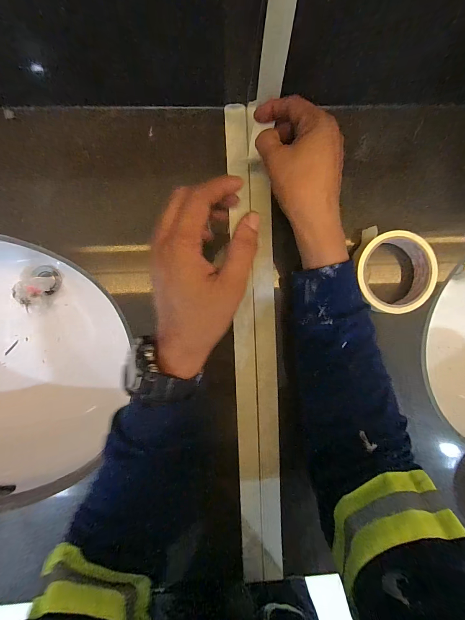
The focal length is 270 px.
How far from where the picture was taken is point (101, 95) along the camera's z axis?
38.2 cm

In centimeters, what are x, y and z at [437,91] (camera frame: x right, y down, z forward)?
(26.1, -27.8, 34.4)

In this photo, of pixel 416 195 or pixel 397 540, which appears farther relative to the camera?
pixel 416 195

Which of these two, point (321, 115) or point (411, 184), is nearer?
point (321, 115)

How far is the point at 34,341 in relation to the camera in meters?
0.487

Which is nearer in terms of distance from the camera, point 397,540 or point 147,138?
point 397,540

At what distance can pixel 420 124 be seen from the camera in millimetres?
371

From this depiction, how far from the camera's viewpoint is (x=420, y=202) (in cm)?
41.3

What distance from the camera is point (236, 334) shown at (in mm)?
326

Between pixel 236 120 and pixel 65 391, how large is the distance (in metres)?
0.499

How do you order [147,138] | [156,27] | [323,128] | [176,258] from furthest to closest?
1. [156,27]
2. [147,138]
3. [323,128]
4. [176,258]

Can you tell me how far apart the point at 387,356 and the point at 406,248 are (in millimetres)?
149

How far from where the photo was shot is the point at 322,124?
9.34 inches

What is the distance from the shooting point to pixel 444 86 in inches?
13.23

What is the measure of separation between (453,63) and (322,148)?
252 millimetres

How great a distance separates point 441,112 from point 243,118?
263mm

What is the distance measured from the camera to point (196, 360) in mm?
229

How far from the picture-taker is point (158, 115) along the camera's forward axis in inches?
12.01

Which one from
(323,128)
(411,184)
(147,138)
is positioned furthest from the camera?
(411,184)

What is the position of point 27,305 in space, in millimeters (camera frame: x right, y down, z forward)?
(-351, -8, 462)

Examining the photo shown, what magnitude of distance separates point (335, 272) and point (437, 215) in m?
0.282

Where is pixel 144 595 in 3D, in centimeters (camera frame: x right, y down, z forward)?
(-8.0, 26.2, 24.7)

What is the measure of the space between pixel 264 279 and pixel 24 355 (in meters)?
0.461
